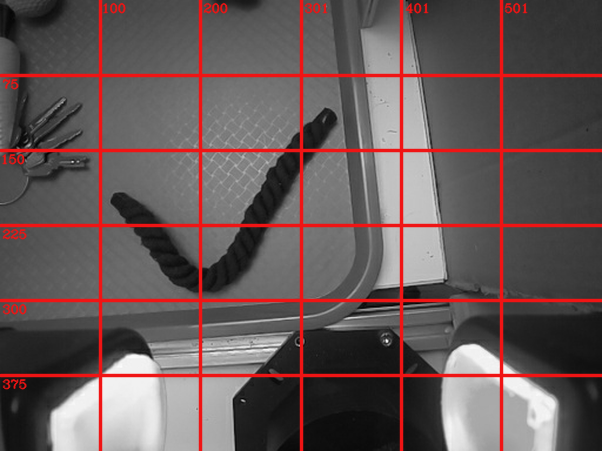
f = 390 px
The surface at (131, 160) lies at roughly 297 millimetres from the camera.
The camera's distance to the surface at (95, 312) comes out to 291 millimetres.
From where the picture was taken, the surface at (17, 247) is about 293 millimetres away.
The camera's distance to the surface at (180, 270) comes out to 281 millimetres.
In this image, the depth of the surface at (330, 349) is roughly 277 millimetres.
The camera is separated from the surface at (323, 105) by 300 millimetres.
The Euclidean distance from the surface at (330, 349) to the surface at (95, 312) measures 181 millimetres.
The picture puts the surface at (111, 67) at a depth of 300 millimetres.
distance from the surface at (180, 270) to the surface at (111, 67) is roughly 175 millimetres
